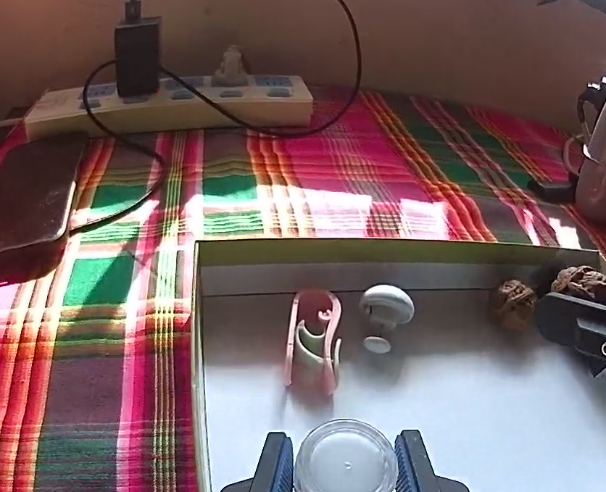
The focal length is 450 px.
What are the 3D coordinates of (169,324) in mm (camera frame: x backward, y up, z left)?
(-203, -35, 64)

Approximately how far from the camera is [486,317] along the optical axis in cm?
22.9

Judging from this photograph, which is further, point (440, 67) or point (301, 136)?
point (440, 67)

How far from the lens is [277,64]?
0.476 m

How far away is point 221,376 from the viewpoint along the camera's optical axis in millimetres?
182

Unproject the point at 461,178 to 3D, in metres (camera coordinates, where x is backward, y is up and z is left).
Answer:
(-0.360, 0.061, -0.132)

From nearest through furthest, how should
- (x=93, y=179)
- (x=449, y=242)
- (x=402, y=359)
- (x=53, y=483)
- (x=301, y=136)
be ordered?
(x=53, y=483), (x=402, y=359), (x=449, y=242), (x=93, y=179), (x=301, y=136)

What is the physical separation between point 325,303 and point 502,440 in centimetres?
10.2

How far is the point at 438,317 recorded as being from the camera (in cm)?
22.4

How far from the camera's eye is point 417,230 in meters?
0.287

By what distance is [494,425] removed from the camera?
0.578 feet

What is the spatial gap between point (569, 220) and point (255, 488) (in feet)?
1.184

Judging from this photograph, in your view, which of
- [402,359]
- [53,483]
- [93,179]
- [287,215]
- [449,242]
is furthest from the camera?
[93,179]

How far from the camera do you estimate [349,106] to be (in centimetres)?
44.9

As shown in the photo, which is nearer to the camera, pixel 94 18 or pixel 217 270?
pixel 217 270

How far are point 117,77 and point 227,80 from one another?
100 millimetres

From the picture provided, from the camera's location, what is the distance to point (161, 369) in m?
0.185

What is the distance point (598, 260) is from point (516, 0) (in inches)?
14.85

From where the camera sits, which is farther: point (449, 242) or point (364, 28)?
point (364, 28)

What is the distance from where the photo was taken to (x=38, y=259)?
223 mm

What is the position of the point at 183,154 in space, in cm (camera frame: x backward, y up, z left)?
(-33.4, 7.3, 9.2)

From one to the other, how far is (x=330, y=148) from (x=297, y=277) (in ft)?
0.590

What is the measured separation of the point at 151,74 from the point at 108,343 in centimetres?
26.3
